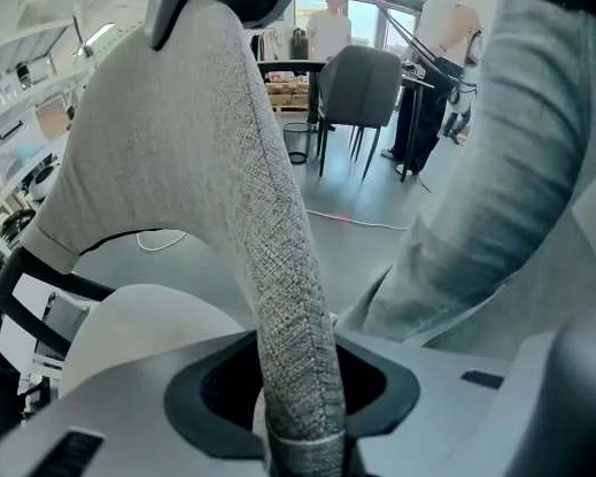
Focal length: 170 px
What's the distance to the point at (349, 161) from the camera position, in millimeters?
1378
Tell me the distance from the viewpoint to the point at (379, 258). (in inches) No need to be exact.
33
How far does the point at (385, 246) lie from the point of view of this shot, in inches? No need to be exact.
35
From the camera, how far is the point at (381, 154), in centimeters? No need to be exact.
152
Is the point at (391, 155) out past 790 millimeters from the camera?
Yes.
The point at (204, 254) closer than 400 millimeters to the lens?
No.
